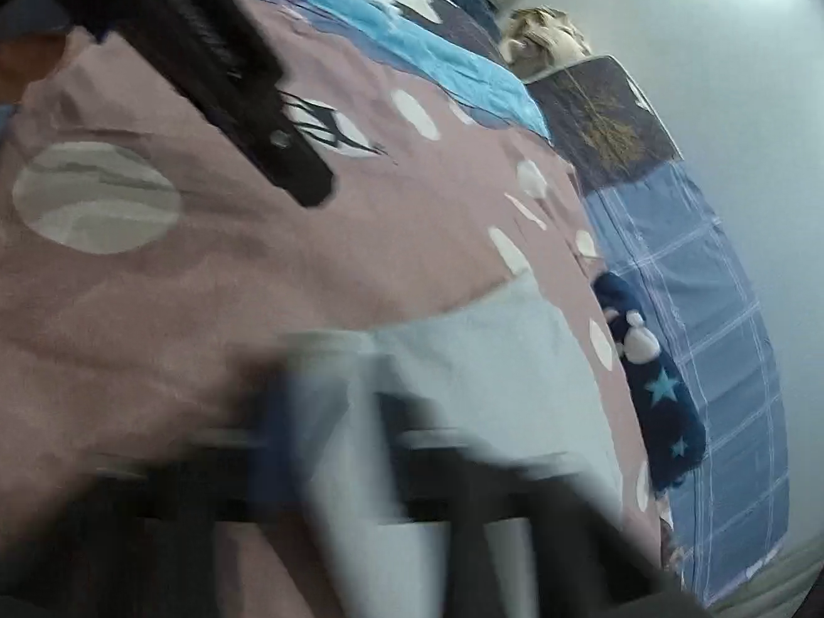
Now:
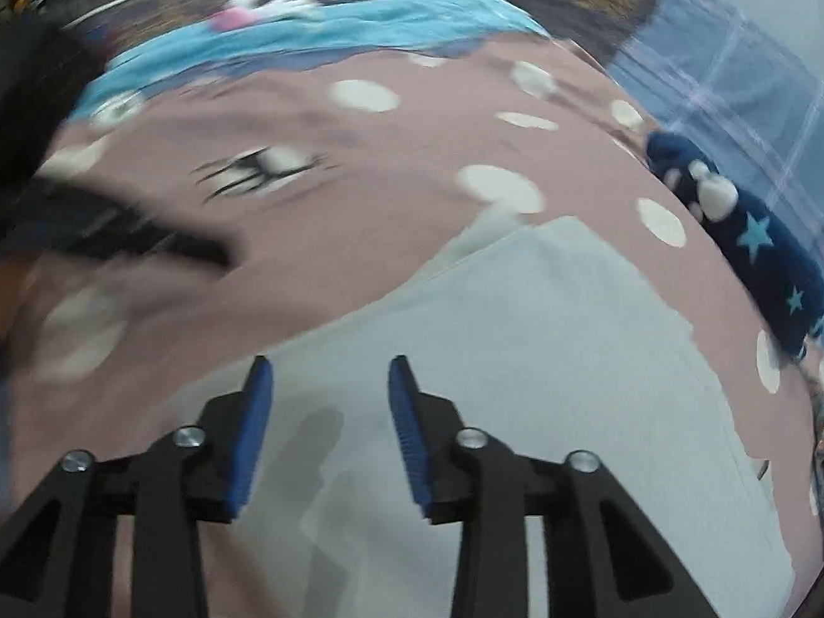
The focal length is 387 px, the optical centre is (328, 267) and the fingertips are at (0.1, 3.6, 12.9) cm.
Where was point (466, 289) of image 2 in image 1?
[516, 330]
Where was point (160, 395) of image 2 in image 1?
[209, 329]
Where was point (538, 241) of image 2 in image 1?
[551, 315]
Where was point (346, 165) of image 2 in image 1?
[402, 168]
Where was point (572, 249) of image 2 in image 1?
[563, 333]
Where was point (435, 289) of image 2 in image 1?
[499, 320]
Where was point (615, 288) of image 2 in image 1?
[579, 378]
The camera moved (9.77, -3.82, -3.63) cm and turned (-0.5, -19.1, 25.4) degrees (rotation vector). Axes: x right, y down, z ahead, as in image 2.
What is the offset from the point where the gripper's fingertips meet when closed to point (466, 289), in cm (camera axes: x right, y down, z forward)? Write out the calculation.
In image 1: (516, 330)
Lens distortion: too large to triangulate
Depth ≈ 19.1 cm
Right of the camera ≈ 7.1 cm
Down from the camera ≈ 1.2 cm
Offset = (right, down, depth) - fingertips = (7.1, 1.2, 19.1) - (0.1, 3.6, 12.9) = (7.0, -2.4, 6.2) cm
Between the fingers? no
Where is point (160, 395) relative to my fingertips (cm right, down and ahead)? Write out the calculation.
In image 1: (209, 329)
Lens distortion: too large to triangulate
Depth ≈ 16.5 cm
Right of the camera ≈ -8.1 cm
Down from the camera ≈ 6.1 cm
Offset = (right, down, depth) - fingertips = (-8.1, 6.1, 16.5) - (0.1, 3.6, 12.9) = (-8.2, 2.5, 3.6) cm
Between the fingers? no
